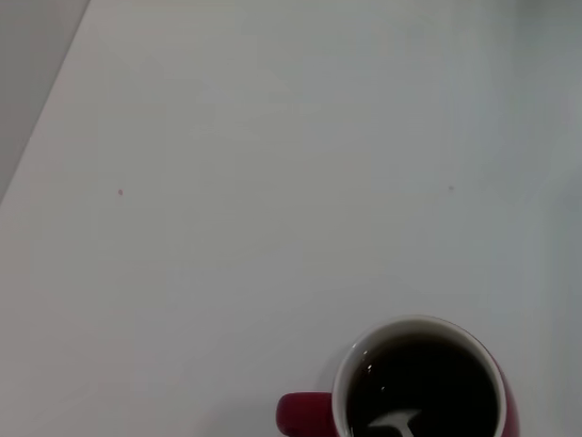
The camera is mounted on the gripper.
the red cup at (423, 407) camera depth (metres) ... 0.362
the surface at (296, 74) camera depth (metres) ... 0.528
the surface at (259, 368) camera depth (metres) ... 0.420
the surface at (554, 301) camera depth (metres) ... 0.389
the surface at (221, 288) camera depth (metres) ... 0.455
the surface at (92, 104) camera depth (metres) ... 0.576
